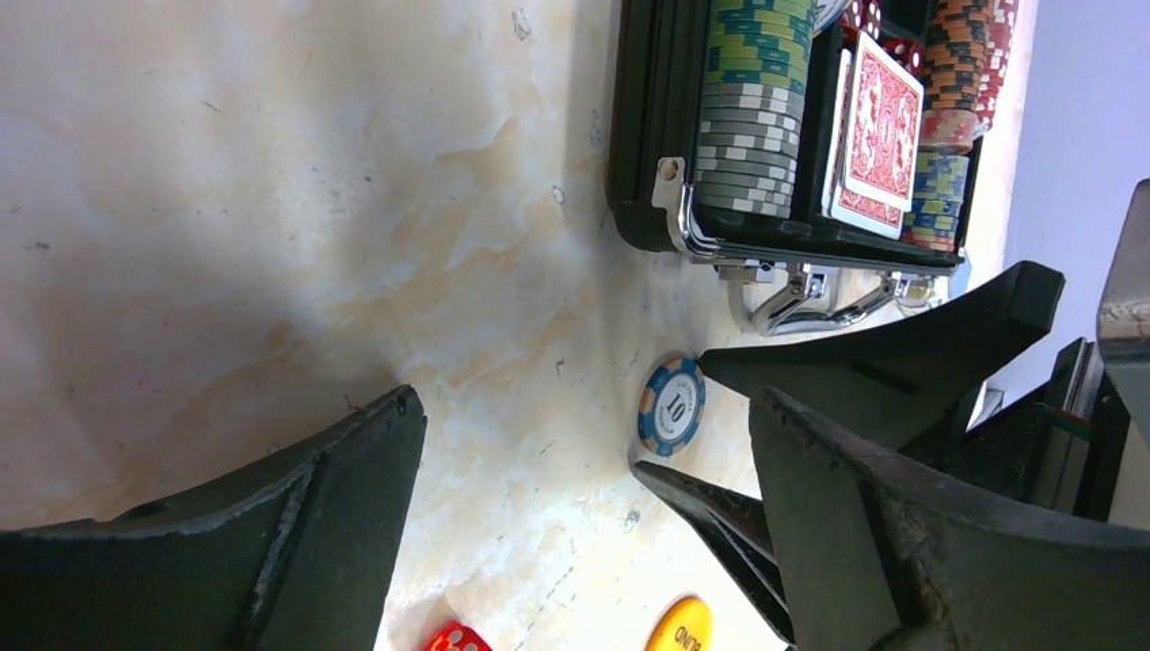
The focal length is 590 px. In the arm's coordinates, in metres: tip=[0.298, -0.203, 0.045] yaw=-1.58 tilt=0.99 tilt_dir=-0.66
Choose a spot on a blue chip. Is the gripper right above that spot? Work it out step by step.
Blue chip: at (673, 400)
Going straight down, the gripper lands at: (506, 378)
Error right in the picture ≈ 0.080 m
Error up in the picture ≈ -0.021 m
Picture right, in the arm's axes = (cos(yaw), sin(yaw)) = (cos(-1.58), sin(-1.58)) = (-0.009, -1.000)
Picture up, in the arm's axes = (-sin(yaw), cos(yaw)) = (1.000, -0.009)
Move = error right × picture right + error up × picture up = 0.080 × (-0.009, -1.000) + (-0.021) × (1.000, -0.009) = (-0.022, -0.080) m
Goal = tip + move = (0.298, -0.203) + (-0.022, -0.080) = (0.276, -0.283) m
Distance to move = √((-0.022)² + (-0.080)²) = 0.083 m
Lined up (within 0.02 m)? 0.083 ≥ 0.02, so no
